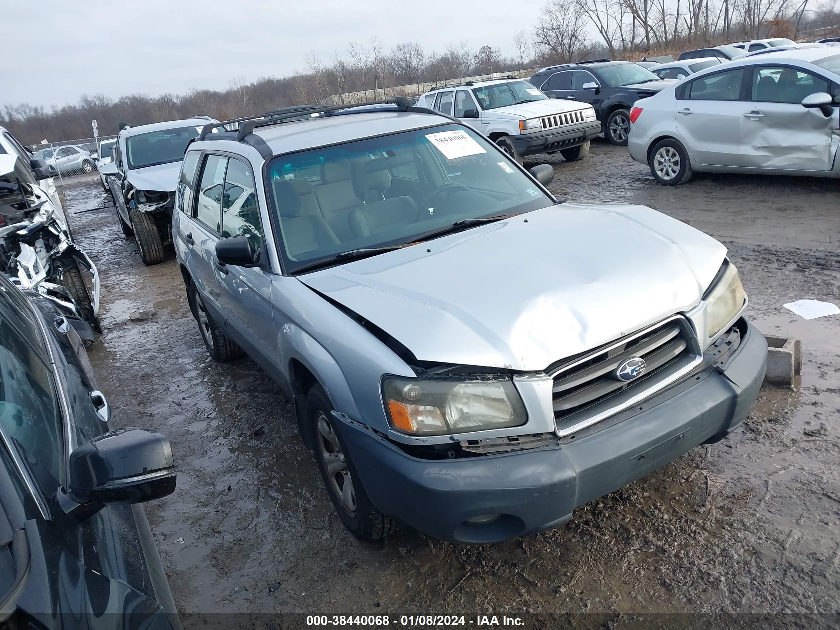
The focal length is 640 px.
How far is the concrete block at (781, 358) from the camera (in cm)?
374.6
